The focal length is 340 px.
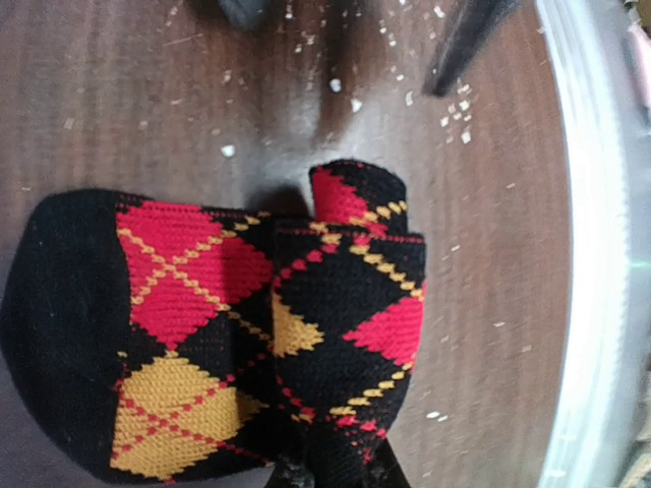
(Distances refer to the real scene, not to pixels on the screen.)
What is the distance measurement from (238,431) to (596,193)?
0.264 m

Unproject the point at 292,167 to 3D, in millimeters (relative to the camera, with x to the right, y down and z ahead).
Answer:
(-12, -25, 97)

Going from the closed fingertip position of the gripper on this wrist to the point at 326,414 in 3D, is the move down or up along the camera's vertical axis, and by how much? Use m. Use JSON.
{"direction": "up", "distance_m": 0.019}

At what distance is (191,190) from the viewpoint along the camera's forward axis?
8.4 cm

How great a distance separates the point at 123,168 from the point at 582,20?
1.238 ft

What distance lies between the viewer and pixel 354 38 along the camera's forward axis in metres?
0.105

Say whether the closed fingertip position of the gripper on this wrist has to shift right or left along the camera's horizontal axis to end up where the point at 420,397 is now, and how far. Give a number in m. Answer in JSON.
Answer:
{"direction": "right", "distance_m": 0.032}

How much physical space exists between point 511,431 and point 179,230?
19.0cm

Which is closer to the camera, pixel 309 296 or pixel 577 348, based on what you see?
pixel 309 296

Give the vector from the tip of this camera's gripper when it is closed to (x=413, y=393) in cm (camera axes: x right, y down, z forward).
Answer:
(2.9, 0.0, 2.8)

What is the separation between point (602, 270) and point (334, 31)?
247 mm

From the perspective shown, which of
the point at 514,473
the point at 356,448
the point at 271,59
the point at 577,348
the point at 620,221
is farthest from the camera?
the point at 620,221

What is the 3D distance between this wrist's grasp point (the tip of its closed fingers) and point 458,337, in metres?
0.065

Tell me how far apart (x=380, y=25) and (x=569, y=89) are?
6.55 inches

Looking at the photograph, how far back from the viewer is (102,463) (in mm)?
61

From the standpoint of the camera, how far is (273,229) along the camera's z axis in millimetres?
89

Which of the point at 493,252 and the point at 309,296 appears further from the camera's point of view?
the point at 493,252

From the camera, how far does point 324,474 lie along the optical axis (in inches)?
2.51

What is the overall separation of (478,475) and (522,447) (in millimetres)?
42

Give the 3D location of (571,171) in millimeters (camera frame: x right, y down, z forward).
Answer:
(151, -53, 178)

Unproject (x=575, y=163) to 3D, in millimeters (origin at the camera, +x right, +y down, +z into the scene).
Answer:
(158, -60, 181)

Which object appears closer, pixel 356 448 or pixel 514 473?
pixel 356 448

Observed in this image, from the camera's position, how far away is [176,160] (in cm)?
8.2

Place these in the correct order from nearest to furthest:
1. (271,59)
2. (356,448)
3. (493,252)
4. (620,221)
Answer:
(356,448), (271,59), (493,252), (620,221)

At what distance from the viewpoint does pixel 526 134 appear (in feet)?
0.500

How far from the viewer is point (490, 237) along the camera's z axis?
13.8 cm

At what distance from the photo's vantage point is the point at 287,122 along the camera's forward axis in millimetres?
96
